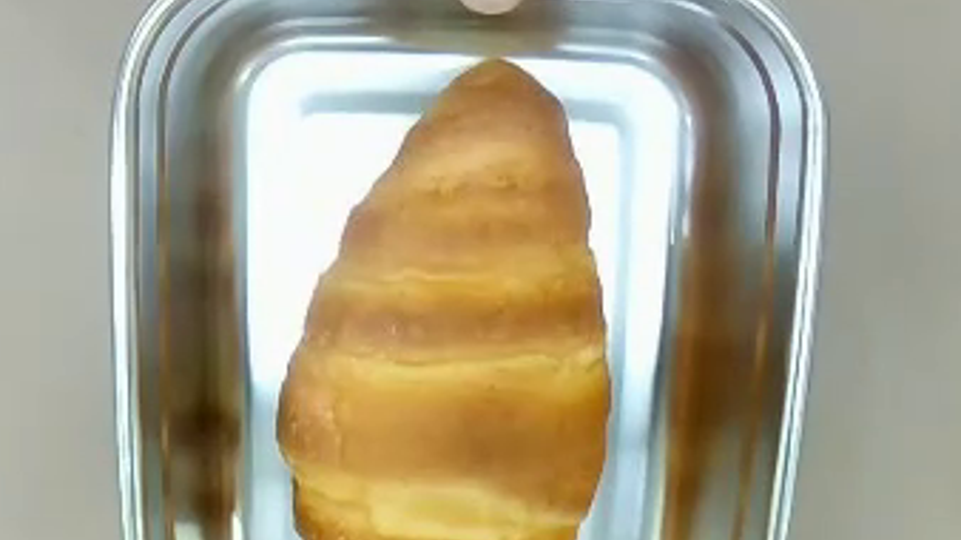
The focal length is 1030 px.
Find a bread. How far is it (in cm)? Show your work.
Pixel: (444, 399)
Opposite edges: (306, 334), (604, 437)
Apparent size = sqrt((604 - 306)**2 + (437 - 334)**2) = 315 px
True size ~ 6.3 cm
Depth = focal length * true size / apparent size = 1030 * 6.3 / 315 = 20.6 cm
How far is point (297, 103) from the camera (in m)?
0.222
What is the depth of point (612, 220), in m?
0.228
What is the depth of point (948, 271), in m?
0.233
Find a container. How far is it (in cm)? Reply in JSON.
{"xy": [280, 66], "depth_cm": 21.9}
